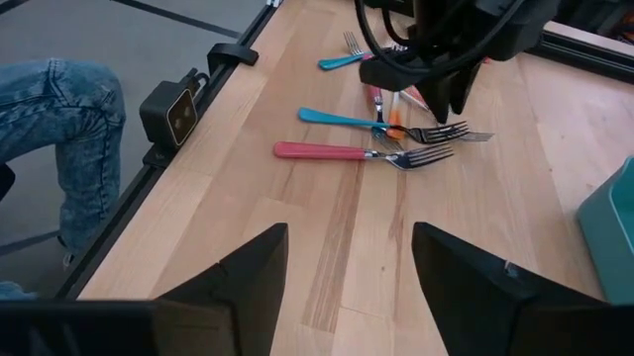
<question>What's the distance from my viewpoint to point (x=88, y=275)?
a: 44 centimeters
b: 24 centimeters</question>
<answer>b</answer>
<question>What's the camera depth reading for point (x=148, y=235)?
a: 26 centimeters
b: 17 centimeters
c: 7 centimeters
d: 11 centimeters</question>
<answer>a</answer>
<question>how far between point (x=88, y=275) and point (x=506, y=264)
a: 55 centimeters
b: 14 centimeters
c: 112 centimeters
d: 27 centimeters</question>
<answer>d</answer>
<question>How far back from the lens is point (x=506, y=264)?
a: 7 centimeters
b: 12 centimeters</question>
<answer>a</answer>
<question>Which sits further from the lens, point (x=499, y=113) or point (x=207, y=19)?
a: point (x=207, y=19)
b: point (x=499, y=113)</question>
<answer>a</answer>
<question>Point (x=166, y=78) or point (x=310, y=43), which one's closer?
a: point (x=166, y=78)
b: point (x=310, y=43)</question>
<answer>b</answer>
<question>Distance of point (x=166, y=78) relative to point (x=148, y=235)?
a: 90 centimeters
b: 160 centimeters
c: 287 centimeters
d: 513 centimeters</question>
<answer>b</answer>
